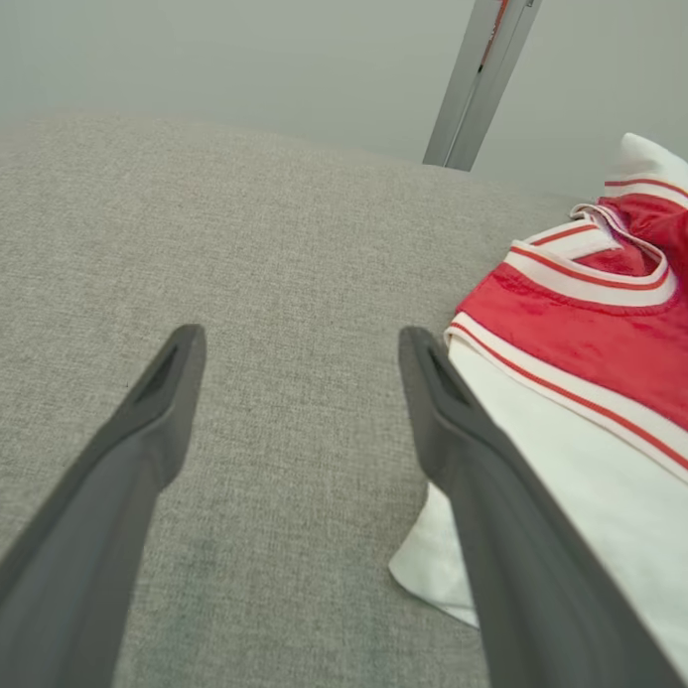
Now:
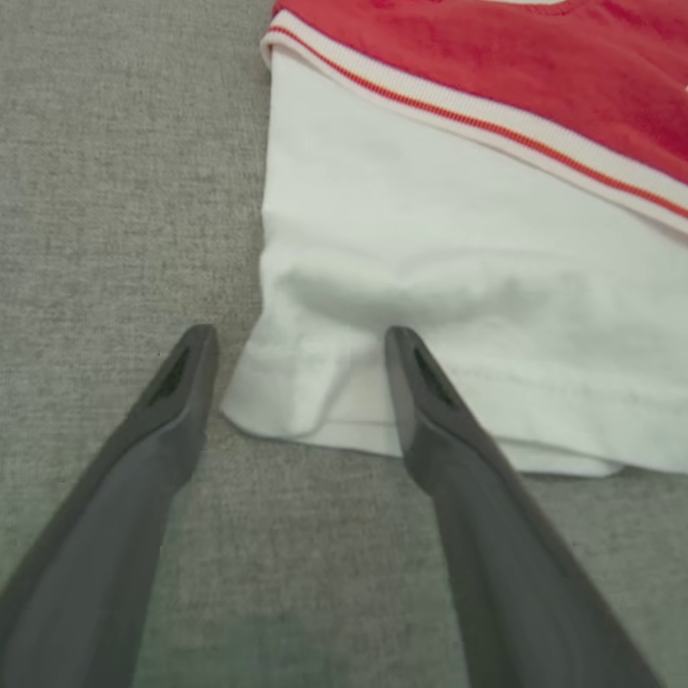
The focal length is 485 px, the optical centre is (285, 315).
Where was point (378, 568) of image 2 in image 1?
out of view
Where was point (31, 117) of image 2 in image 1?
[339, 390]
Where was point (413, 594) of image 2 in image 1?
out of view
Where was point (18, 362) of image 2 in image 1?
[348, 563]
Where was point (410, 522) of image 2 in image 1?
out of view
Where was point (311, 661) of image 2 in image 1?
out of view
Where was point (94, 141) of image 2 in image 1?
[378, 411]
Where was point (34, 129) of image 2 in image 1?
[342, 399]
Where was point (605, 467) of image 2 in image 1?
out of view
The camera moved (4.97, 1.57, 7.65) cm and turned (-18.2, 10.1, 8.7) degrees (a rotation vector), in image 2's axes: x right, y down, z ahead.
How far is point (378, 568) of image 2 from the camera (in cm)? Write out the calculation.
In image 1: out of view, so can't triangulate
Depth by eye ≈ 8.9 cm
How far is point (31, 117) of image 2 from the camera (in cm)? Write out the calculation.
In image 1: (339, 390)
Lens distortion: small
Corrected for the turn = (339, 390) rotated by (18.2, -10.1, -8.7) degrees = (252, 232)
Parallax in x = 252 - 31 = 221 px
Pixels from centre = 252 - 285 = -33 px
Depth = (focal length × move right - pixels from centre × move ahead) / parallax = (485 × 4.97 - (-33) × 7.65) / 221 = (2410.45 - (-252.45)) / 221 = 2662.9 / 221 = 12.0 cm
